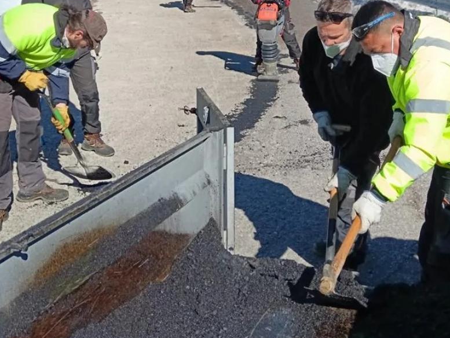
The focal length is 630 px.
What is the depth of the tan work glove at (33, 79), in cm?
452.0
